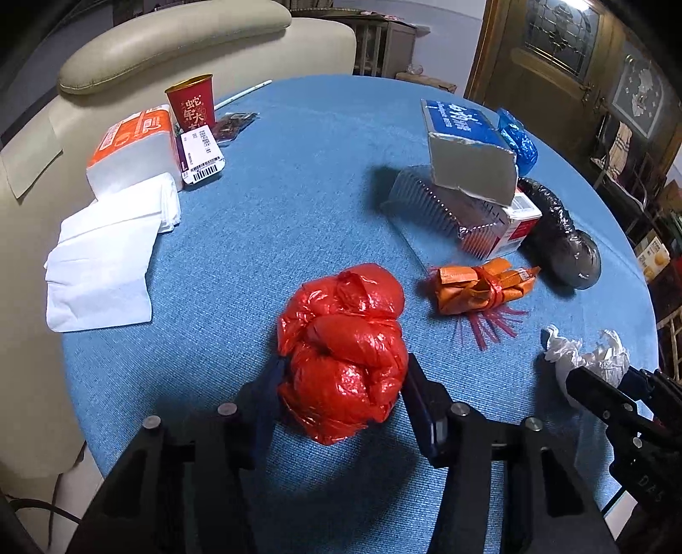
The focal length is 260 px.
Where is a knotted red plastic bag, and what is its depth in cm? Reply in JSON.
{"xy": [339, 331], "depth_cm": 9.5}
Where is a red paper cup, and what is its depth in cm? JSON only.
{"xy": [190, 99], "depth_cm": 22.2}
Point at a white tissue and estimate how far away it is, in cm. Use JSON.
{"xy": [136, 214], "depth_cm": 15.2}
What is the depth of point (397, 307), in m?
0.11
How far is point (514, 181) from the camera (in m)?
0.12
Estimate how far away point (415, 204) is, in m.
0.16
